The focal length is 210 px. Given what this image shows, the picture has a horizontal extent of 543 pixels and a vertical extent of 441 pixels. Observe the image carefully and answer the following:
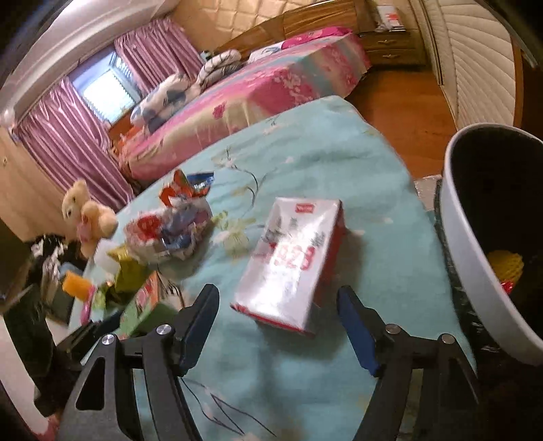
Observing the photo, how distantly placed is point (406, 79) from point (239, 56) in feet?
4.885

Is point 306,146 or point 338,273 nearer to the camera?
point 338,273

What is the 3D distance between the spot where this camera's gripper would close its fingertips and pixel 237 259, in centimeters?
5.1

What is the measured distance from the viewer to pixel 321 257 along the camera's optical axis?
10.4 centimetres

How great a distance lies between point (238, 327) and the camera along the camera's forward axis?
12.8cm

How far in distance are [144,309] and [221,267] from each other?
7.5 cm

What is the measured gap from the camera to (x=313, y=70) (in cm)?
69.5

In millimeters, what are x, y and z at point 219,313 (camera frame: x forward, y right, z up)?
(142, -42, -58)

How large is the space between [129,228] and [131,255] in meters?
0.033

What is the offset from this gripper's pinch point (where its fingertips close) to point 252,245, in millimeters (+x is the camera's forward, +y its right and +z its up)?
(37, -20, 28)

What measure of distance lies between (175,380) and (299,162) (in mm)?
198

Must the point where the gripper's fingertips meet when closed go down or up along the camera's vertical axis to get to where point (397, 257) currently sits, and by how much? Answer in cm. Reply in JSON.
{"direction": "up", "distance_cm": 2.3}

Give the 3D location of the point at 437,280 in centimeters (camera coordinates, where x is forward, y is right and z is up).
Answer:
(8.7, 8.6, -2.4)

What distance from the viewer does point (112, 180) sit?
162.0 cm

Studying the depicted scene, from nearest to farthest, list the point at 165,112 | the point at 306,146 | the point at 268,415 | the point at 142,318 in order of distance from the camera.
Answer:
the point at 268,415
the point at 142,318
the point at 306,146
the point at 165,112

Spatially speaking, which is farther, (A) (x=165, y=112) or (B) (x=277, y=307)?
(A) (x=165, y=112)

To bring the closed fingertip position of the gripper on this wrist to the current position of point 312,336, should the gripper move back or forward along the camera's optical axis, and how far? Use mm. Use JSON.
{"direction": "back", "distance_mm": 28}

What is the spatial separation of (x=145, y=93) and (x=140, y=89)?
5.17 inches

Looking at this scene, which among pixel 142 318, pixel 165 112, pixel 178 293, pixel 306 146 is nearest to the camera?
pixel 142 318

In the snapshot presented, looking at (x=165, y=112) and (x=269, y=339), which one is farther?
(x=165, y=112)

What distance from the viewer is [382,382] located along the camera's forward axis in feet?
0.158

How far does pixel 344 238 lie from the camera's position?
13.1 centimetres

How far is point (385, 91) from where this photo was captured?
1.006m

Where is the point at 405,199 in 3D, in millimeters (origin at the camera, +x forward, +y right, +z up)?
(121, 87, 24)

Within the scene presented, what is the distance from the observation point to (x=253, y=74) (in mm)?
675

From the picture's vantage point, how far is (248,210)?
193 mm

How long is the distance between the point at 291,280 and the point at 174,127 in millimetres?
972
